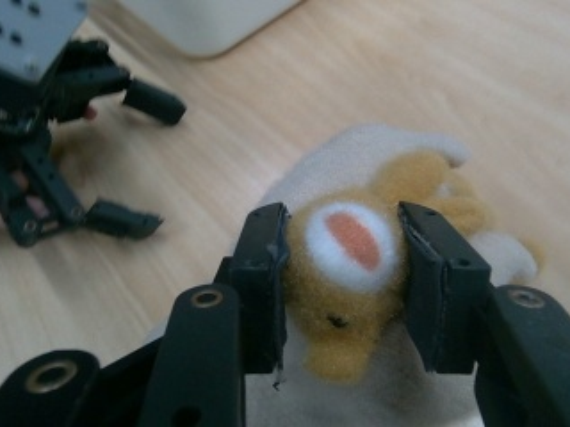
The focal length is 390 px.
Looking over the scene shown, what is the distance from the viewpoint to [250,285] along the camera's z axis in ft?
0.246

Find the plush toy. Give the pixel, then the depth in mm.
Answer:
[358, 267], 85 mm

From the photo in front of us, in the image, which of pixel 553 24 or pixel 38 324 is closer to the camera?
pixel 38 324

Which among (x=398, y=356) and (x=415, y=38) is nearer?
(x=398, y=356)

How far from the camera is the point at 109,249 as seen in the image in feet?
0.841

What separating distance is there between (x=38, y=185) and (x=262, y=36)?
0.699 feet

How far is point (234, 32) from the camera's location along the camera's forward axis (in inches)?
12.56

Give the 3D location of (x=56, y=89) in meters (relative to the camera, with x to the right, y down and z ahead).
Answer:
(-0.133, -0.072, 0.233)

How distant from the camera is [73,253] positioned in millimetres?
258

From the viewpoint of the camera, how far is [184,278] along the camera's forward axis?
0.239 m

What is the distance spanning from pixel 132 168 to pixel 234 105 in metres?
0.088

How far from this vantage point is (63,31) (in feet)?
0.630

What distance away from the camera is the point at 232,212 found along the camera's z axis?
0.839 feet

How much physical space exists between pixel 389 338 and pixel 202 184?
0.202m

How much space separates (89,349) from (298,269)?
19.2 centimetres

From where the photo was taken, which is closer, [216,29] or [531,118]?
[531,118]

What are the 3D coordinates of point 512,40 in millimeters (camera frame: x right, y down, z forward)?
(174, -133, 285)

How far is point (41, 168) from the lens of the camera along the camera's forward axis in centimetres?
21.6
